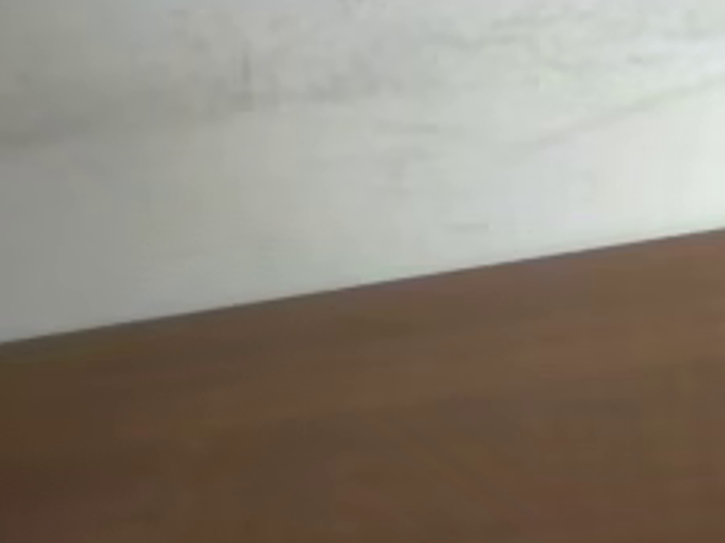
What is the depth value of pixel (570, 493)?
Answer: 40.1 centimeters
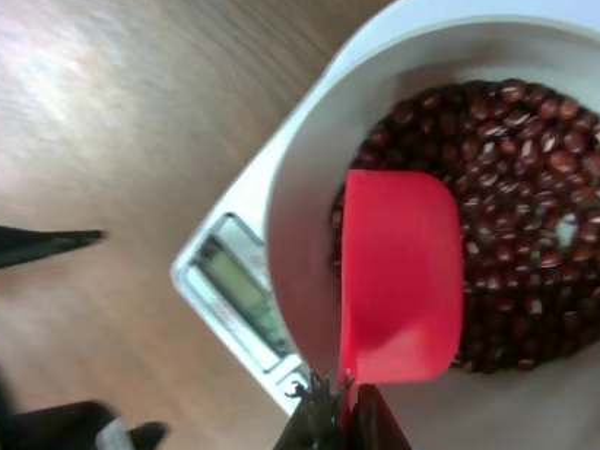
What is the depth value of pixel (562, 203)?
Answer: 13.7 centimeters
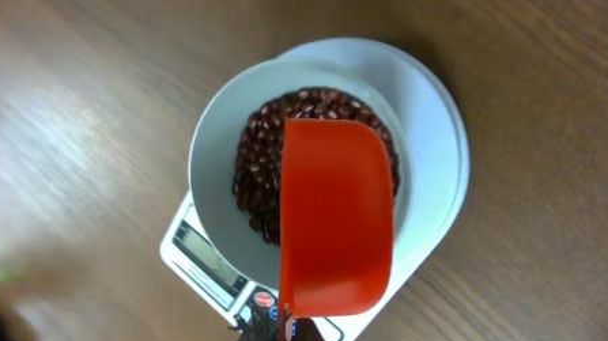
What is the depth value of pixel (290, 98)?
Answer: 25.2 centimeters
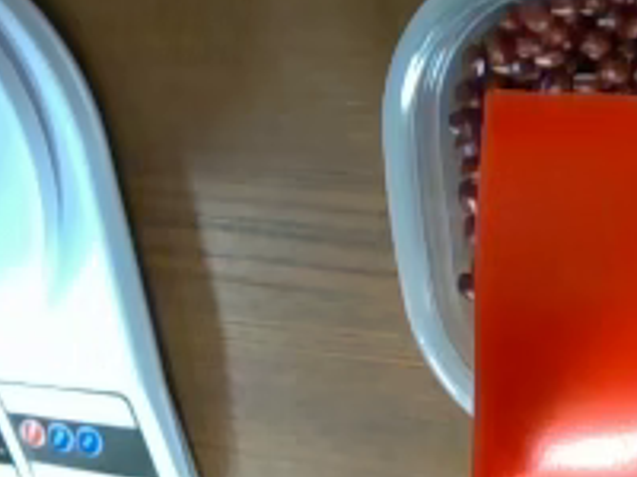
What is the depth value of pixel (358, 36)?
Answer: 30.5 centimeters
